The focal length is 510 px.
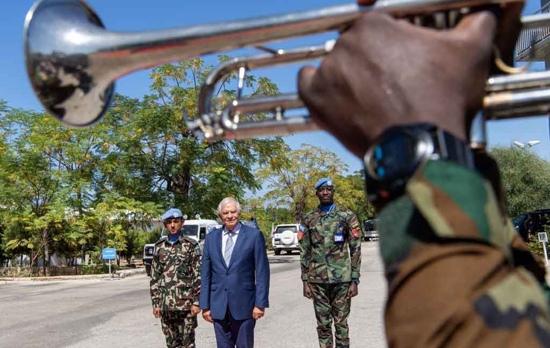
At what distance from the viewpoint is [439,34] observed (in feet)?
2.68

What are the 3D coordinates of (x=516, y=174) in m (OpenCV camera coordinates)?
(12.76, 0.04, 26.94)

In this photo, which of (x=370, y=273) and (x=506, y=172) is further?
(x=506, y=172)

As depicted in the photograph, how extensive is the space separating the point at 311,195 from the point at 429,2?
40.6 meters

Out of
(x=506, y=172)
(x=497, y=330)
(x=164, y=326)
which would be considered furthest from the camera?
(x=506, y=172)

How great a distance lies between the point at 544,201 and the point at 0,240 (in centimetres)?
2639

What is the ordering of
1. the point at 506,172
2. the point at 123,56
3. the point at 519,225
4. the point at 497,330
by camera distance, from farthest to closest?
1. the point at 506,172
2. the point at 519,225
3. the point at 123,56
4. the point at 497,330

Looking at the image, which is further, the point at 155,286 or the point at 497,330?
the point at 155,286

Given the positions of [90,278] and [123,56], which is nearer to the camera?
[123,56]

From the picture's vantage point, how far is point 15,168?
64.0 feet

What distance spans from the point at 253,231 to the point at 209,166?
55.1 ft

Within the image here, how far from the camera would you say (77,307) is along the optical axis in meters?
10.8

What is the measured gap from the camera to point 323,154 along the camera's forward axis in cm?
4047

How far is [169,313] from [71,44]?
4438mm

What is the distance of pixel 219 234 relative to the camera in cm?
534

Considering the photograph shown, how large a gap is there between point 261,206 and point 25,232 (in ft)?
68.3

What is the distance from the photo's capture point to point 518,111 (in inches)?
45.9

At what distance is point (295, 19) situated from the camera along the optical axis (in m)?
1.16

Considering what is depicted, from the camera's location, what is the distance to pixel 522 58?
256 cm

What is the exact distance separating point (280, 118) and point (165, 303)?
4.53 meters

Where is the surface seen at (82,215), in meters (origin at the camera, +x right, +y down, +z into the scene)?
(-7.83, 1.70, 20.77)

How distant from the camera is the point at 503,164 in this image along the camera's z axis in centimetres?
2756

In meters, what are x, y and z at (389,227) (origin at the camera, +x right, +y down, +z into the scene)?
(0.16, 0.07, 0.70)
